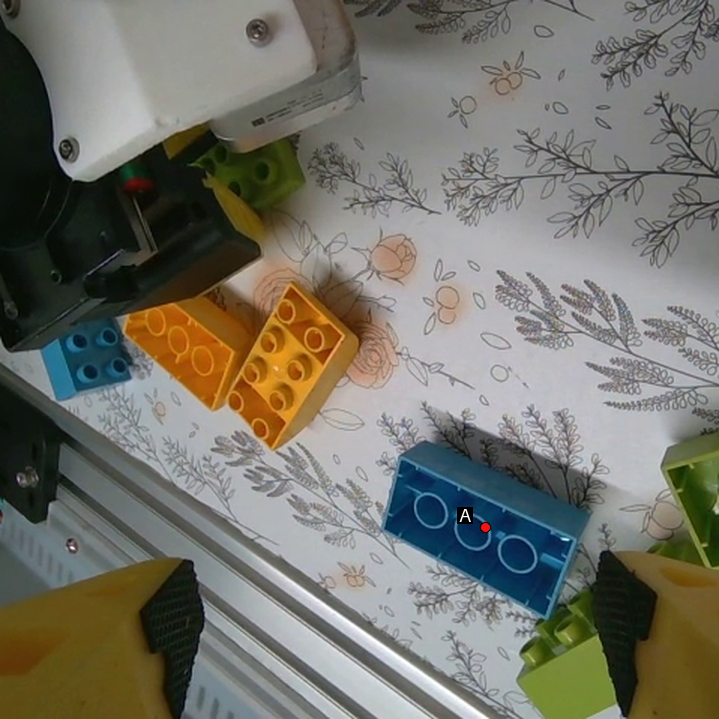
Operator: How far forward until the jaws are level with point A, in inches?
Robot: 3.3 inches
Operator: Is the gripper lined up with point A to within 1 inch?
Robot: No
